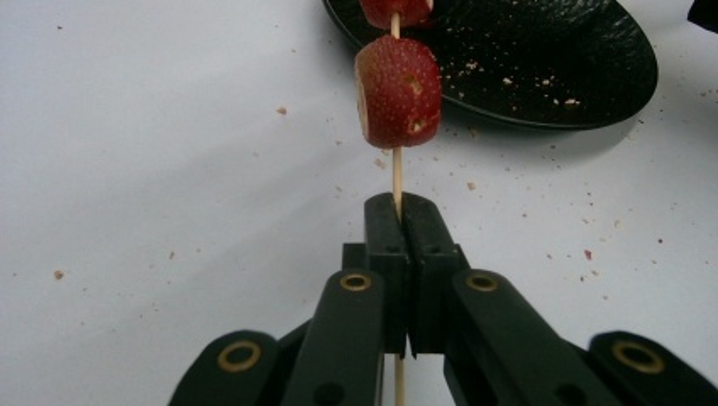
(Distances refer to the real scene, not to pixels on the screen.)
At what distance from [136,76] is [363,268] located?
0.160 m

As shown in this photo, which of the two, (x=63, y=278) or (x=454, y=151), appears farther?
(x=454, y=151)

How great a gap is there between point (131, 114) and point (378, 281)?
14.9 cm

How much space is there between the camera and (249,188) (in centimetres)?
15.1

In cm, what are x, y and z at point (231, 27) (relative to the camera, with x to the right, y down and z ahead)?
(-7.2, -9.9, 20.5)

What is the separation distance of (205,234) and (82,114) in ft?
0.270

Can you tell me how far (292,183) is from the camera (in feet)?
0.512

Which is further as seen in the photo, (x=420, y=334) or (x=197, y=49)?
(x=197, y=49)

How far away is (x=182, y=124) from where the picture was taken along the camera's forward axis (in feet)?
0.536

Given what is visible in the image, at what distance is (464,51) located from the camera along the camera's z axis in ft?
0.704

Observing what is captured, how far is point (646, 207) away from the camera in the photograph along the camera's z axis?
0.598 ft

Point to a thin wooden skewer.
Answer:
(395, 173)

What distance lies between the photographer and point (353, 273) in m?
0.075

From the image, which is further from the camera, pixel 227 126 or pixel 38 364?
pixel 227 126

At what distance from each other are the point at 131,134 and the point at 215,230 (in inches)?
2.41

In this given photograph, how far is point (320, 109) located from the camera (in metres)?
0.182

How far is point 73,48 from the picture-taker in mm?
178

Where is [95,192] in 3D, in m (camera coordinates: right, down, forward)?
(-0.101, -0.004, 0.139)
